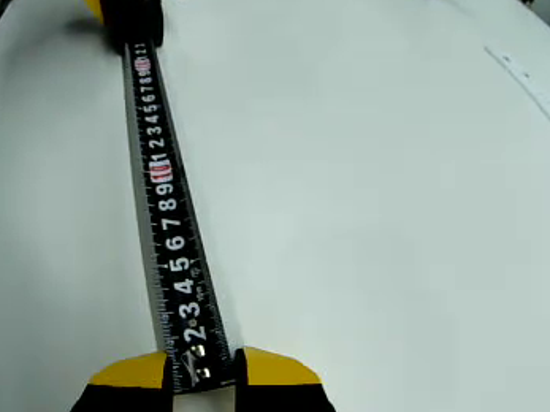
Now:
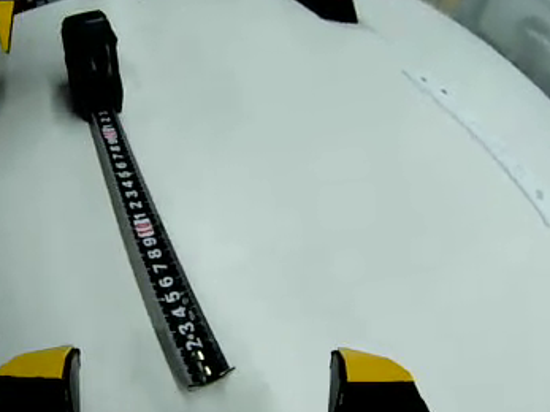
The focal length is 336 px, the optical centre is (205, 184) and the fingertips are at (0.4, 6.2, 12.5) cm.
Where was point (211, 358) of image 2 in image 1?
[213, 357]
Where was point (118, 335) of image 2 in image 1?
[108, 301]
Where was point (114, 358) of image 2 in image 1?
[99, 330]
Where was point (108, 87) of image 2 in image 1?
[145, 13]
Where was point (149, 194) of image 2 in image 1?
[175, 131]
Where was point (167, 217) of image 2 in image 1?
[195, 164]
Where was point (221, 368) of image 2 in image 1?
[222, 372]
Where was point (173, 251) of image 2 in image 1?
[191, 203]
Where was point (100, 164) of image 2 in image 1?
[124, 96]
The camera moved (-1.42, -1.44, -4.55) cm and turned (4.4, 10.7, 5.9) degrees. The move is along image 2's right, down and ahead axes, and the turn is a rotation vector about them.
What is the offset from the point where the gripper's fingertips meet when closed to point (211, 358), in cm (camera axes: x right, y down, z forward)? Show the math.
Match in image 1: (213, 357)
Lens distortion: significant, but it mostly cancels in the depth
With the camera's turn undone = (213, 357) rotated by (-4.4, -10.7, -5.9) degrees = (169, 394)
Shift in x = 169 - 211 = -42 px
Pixels from centre = 169 - 205 = -36 px
Depth = (focal length * move right - pixels from centre * move ahead) / shift = (336 * (-1.42) - (-36) * (-4.55)) / (-42) = (-477.12 - 163.8) / (-42) = -640.92 / (-42) = 15.3 cm
Right of the camera ~ 0.3 cm
Down from the camera ~ 8.7 cm
Offset = (right, down, depth) - fingertips = (0.3, 8.7, 15.3) - (0.4, 6.2, 12.5) = (-0.1, 2.5, 2.8) cm
Between the fingers? no
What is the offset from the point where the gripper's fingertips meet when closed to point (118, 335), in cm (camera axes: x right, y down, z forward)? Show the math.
Match in image 1: (108, 301)
Lens distortion: significant, but it mostly cancels in the depth
With the camera's turn undone = (108, 301) rotated by (-4.4, -10.7, -5.9) degrees = (47, 355)
Shift in x = 47 - 118 = -71 px
Pixels from centre = 47 - 205 = -158 px
Depth = (focal length * move right - pixels from centre * move ahead) / shift = (336 * (-1.42) - (-158) * (-4.55)) / (-71) = (-477.12 - 718.9) / (-71) = -1196.02 / (-71) = 16.8 cm
Right of the camera ~ -4.9 cm
Down from the camera ~ 8.3 cm
Offset = (right, down, depth) - fingertips = (-4.9, 8.3, 16.8) - (0.4, 6.2, 12.5) = (-5.3, 2.1, 4.3) cm
Between the fingers? no
